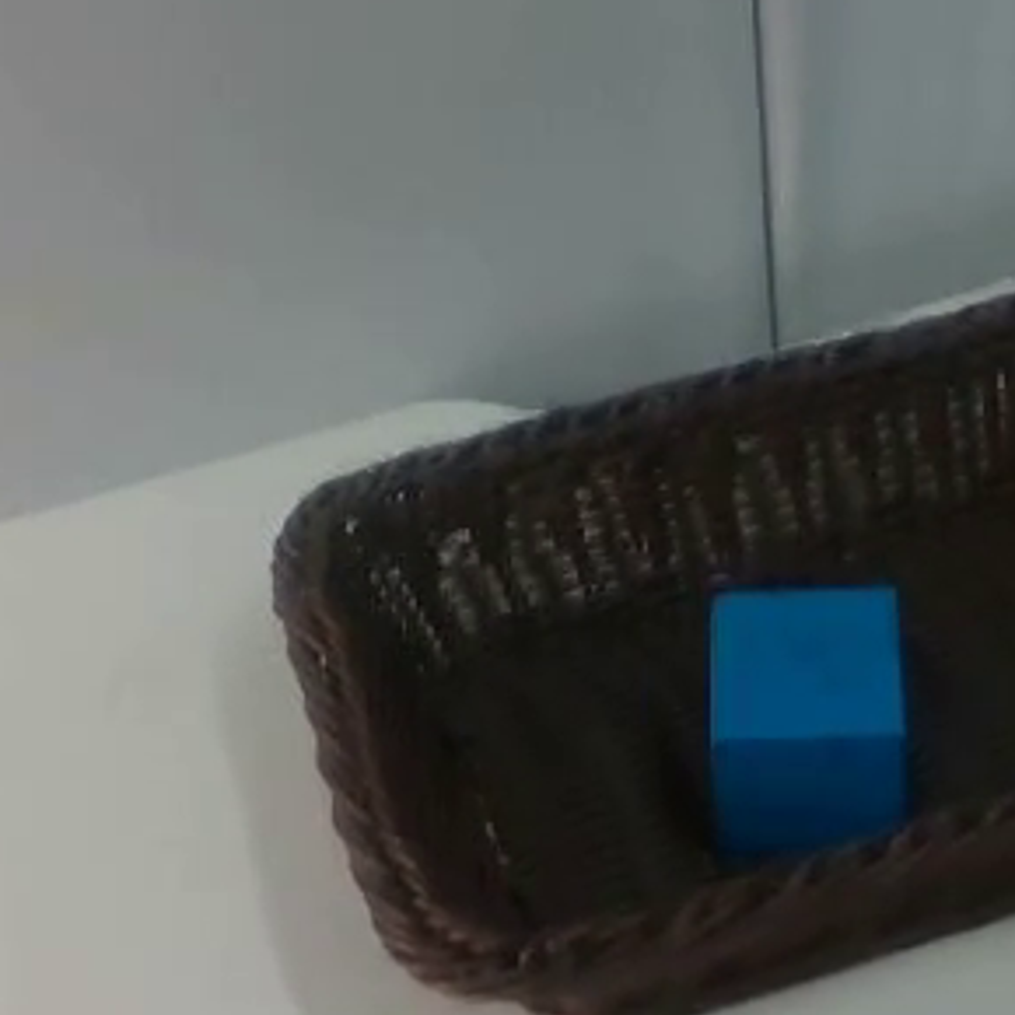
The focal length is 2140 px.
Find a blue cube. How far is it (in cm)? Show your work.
Pixel: (810, 701)
Endpoints: (712, 722), (904, 722)
Size in the image = 904 − 712 = 192 px
Physical size ≈ 4.8 cm
Depth = focal length × physical size / size in the image = 2140 × 4.8 / 192 = 53.5 cm
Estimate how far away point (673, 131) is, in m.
0.717
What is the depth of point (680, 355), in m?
0.781
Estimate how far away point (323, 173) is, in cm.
67.3
